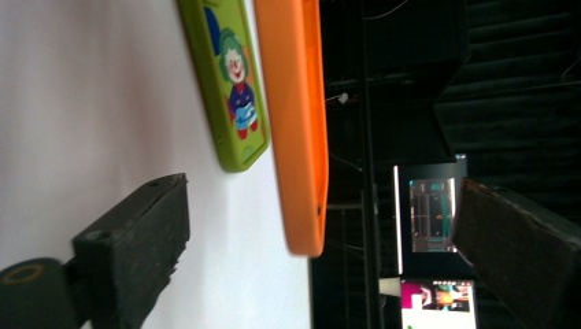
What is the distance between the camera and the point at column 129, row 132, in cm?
13.1 cm.
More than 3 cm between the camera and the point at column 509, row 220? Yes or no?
Yes.
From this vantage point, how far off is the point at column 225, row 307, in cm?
20.2 cm.
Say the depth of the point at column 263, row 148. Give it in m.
0.253 m.
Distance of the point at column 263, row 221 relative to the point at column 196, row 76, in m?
0.149 m.
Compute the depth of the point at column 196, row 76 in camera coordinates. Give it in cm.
18.5 cm.
